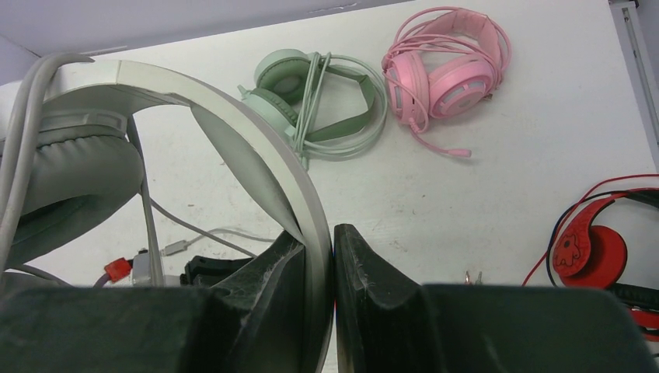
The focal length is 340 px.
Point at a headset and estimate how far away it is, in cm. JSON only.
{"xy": [289, 75], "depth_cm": 53.0}
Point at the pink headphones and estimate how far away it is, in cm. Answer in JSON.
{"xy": [437, 93], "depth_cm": 45.6}
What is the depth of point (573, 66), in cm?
51.4
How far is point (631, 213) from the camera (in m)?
0.45
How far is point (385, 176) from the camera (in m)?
0.54
